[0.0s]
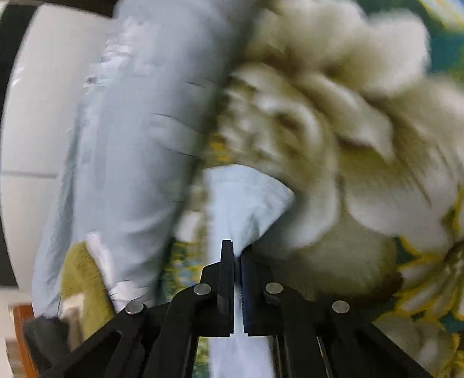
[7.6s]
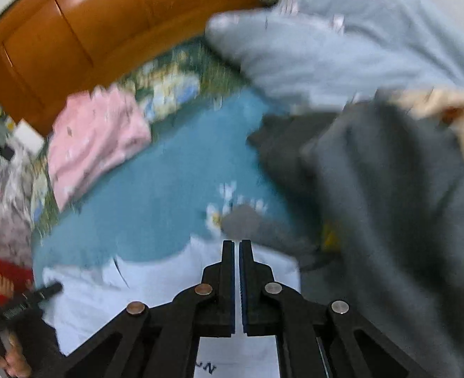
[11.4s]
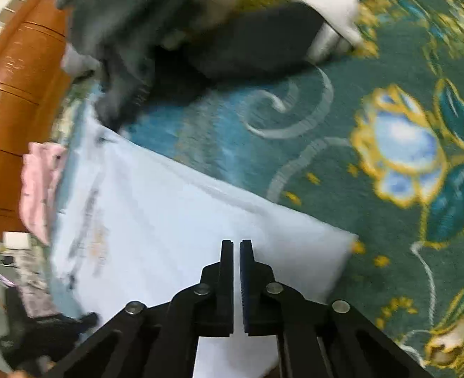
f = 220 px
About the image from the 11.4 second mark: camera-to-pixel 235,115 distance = 7 inches
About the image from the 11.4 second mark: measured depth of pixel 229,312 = 3 inches
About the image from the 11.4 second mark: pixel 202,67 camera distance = 7 inches
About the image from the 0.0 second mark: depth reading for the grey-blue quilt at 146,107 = 7 inches
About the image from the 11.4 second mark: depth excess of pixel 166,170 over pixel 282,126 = 2 inches
